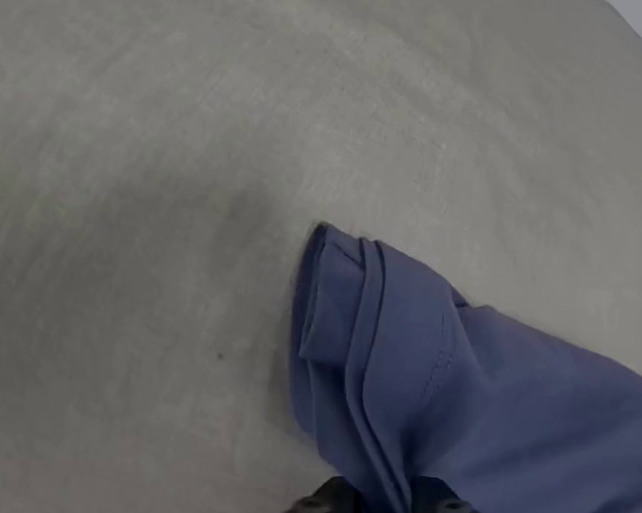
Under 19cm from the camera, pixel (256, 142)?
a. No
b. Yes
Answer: b. Yes
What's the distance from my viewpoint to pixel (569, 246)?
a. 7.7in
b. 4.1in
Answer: a. 7.7in
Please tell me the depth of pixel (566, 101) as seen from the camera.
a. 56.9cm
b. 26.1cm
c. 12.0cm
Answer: b. 26.1cm
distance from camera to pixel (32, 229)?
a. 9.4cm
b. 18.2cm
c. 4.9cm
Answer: a. 9.4cm
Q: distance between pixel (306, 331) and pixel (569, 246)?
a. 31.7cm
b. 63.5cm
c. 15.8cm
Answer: c. 15.8cm
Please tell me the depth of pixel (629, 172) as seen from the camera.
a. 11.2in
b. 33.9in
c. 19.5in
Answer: a. 11.2in
